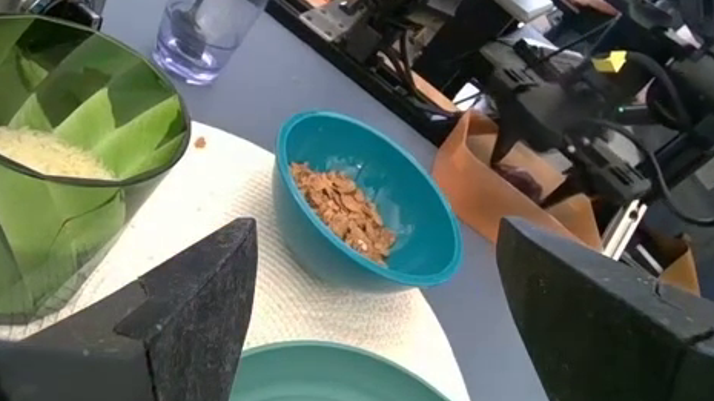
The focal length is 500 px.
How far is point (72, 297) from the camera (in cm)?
24.8
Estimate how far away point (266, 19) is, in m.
0.62
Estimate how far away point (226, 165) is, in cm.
38.4
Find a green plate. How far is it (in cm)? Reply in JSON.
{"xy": [314, 387], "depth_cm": 27.1}
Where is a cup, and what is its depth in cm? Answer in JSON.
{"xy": [16, 71], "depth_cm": 20.4}
